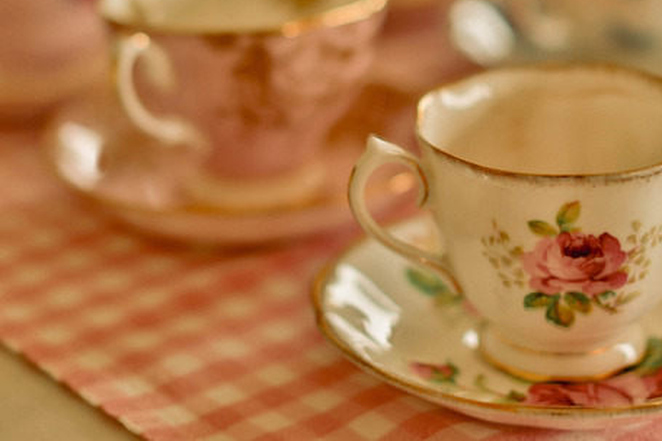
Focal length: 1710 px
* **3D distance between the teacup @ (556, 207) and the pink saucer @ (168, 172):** 196 mm.
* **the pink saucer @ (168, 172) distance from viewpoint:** 613 mm.
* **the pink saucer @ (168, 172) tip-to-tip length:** 127 mm.
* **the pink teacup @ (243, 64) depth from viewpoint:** 569 mm.
